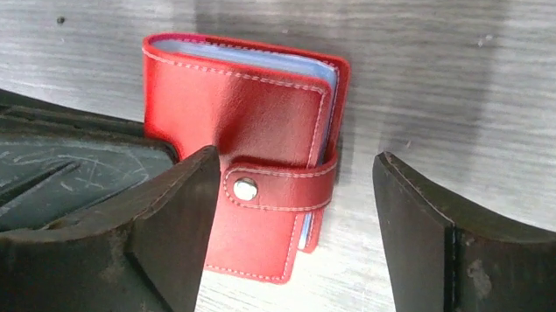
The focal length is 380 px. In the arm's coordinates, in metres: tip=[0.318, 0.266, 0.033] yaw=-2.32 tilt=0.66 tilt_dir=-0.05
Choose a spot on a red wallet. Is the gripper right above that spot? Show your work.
Red wallet: pixel (253, 109)
Spot straight below the gripper: (295, 157)
Error right in the image ≈ -0.013 m
Error up in the image ≈ 0.020 m
Image right, in the arm's axes = (cos(yaw), sin(yaw)) = (cos(-2.32), sin(-2.32)) = (-0.681, -0.732)
Image up, in the arm's axes = (-sin(yaw), cos(yaw)) = (0.732, -0.681)
Move = error right × image right + error up × image up = -0.013 × (-0.681, -0.732) + 0.020 × (0.732, -0.681) = (0.023, -0.004) m
Target = tip + move = (0.318, 0.266) + (0.023, -0.004) = (0.341, 0.262) m
Distance to move = √(0.023² + (-0.004)²) = 0.023 m
Lined up (within 0.02 m)? 0.023 ≥ 0.02, so no
